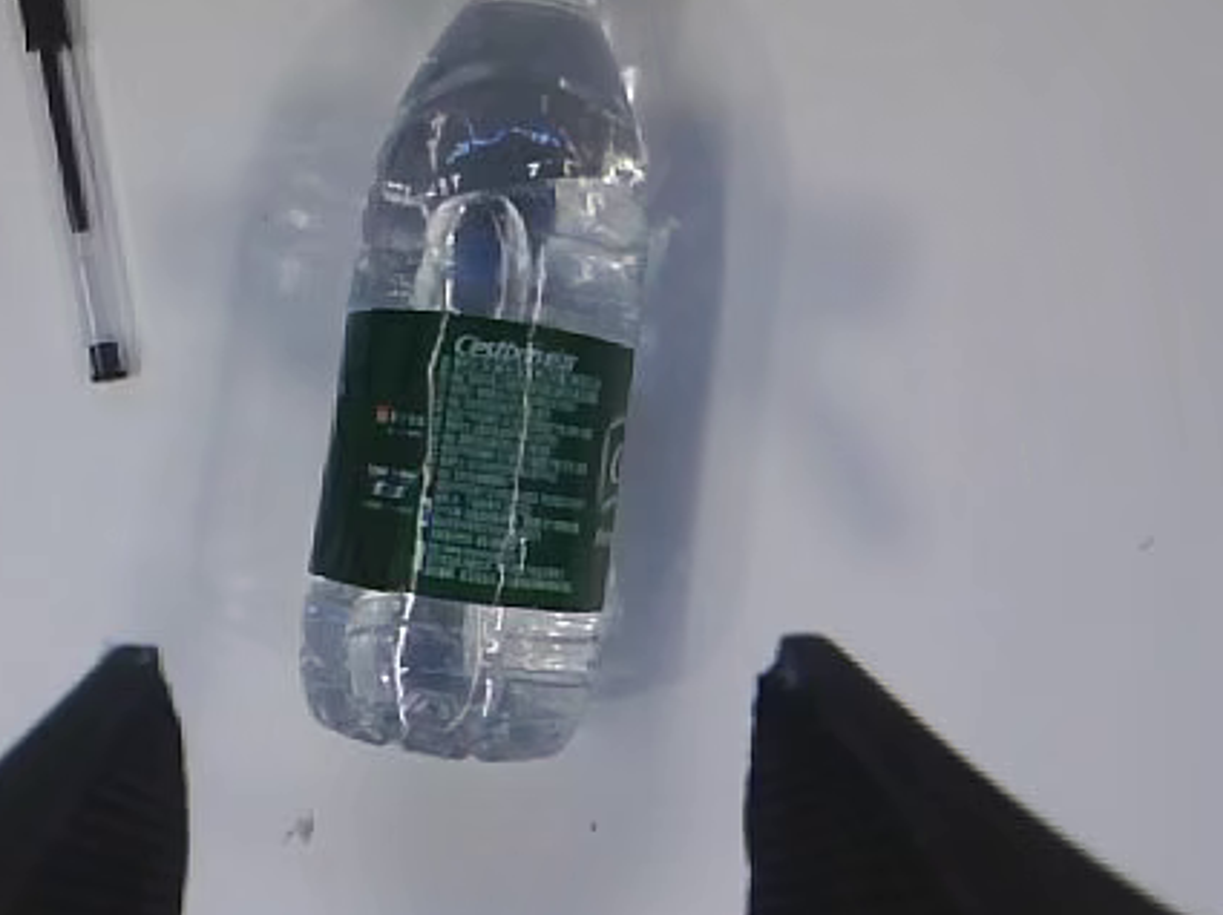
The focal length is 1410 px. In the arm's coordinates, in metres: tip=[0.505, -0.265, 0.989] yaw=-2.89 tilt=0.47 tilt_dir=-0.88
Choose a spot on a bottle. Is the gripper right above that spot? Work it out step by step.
Bottle: pixel (467, 519)
Where the gripper would land: (612, 511)
Error right in the image ~ -0.025 m
Error up in the image ~ 0.000 m
Image right, in the arm's axes = (cos(yaw), sin(yaw)) = (cos(-2.89), sin(-2.89)) = (-0.969, -0.249)
Image up, in the arm's axes = (-sin(yaw), cos(yaw)) = (0.249, -0.969)
Move = error right * image right + error up * image up = -0.025 * (-0.969, -0.249) + 0.000 * (0.249, -0.969) = (0.024, 0.006) m
Target = tip + move = (0.505, -0.265) + (0.024, 0.006) = (0.529, -0.259) m
Distance to move = sqrt(0.024**2 + 0.006**2) = 0.025 m
Lined up (within 0.02 m)? 0.025 >= 0.02, so no
